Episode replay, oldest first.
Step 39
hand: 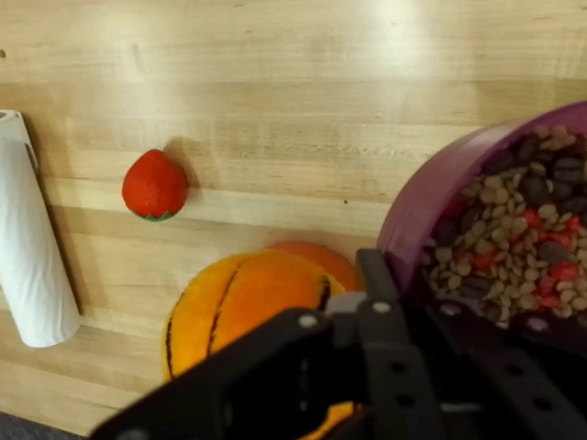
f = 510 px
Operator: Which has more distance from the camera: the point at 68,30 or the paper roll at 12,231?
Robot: the paper roll at 12,231
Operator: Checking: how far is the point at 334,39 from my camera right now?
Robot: approx. 30.1 cm
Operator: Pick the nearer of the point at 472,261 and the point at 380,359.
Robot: the point at 380,359
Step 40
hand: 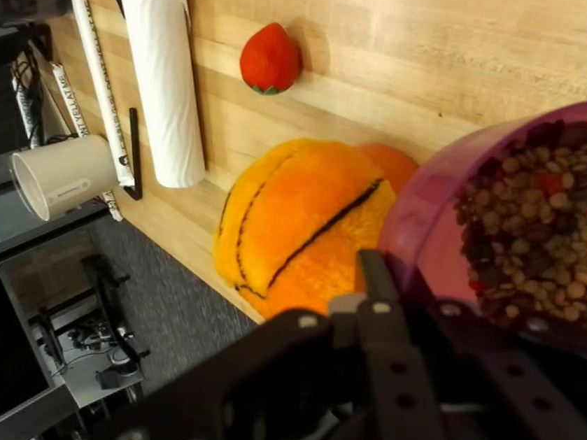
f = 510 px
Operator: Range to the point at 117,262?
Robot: approx. 428.6 cm
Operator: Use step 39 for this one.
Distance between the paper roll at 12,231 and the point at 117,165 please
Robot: approx. 10.6 cm
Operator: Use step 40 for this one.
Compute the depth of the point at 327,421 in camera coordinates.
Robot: approx. 12.2 cm
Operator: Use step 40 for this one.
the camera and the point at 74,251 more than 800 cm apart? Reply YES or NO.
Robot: NO
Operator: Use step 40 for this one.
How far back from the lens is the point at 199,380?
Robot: approx. 9.8 cm
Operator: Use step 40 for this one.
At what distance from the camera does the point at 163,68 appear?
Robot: approx. 47.0 cm
